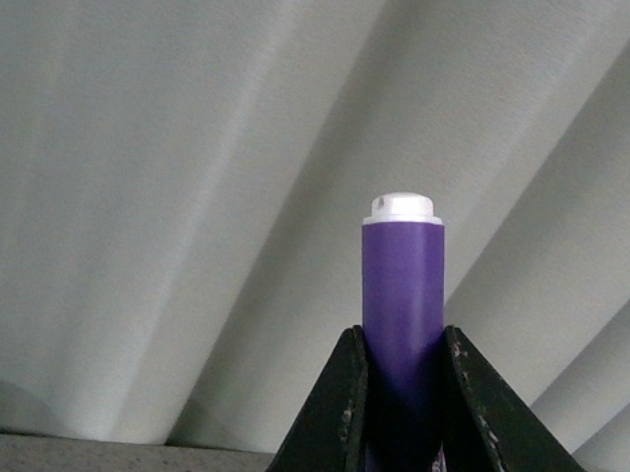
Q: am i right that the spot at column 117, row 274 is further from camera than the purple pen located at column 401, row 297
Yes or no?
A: yes
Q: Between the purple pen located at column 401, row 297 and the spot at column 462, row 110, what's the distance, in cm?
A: Close to 24.2 centimeters.
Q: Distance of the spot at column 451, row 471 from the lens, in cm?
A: 8.0 centimeters from the camera.
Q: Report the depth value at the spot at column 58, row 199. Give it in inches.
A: Somewhere near 13.2 inches.
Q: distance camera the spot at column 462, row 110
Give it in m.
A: Roughly 0.305 meters.
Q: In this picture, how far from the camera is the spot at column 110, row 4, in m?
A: Approximately 0.274 meters.
